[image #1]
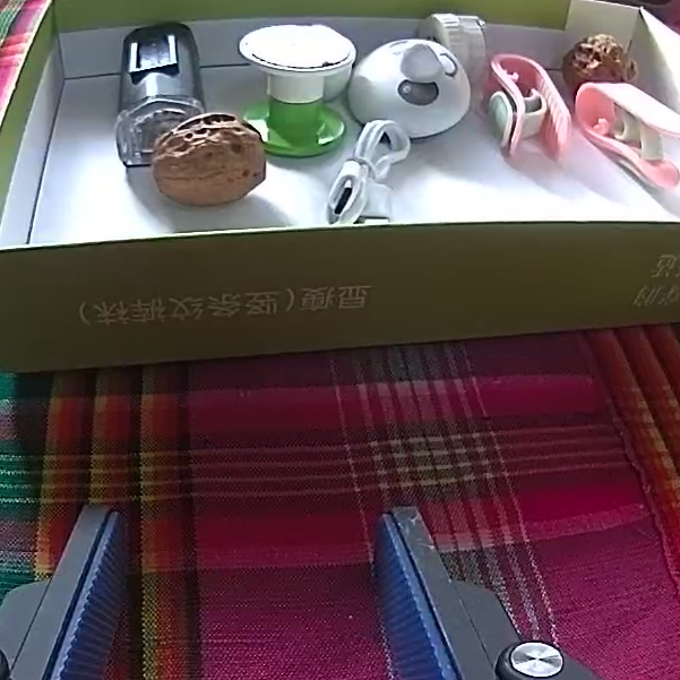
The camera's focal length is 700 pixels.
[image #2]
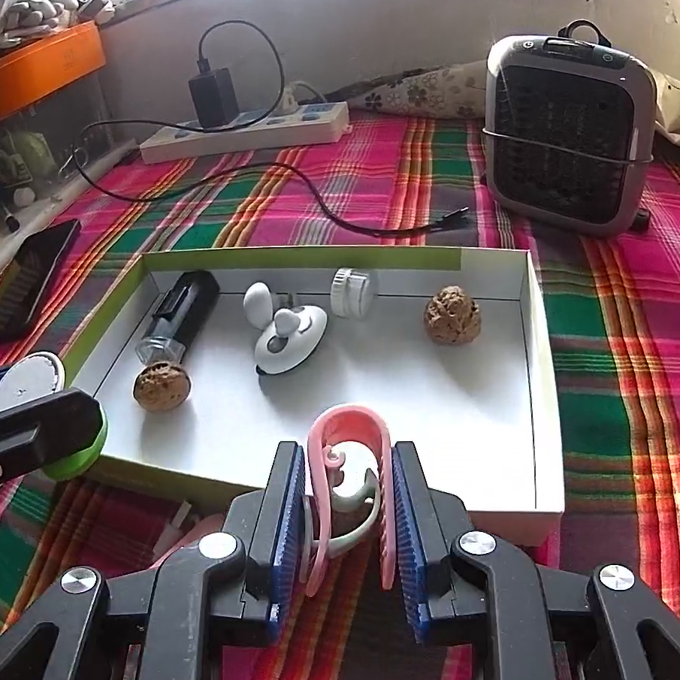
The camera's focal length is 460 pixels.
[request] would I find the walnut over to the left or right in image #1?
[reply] left
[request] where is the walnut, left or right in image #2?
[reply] right
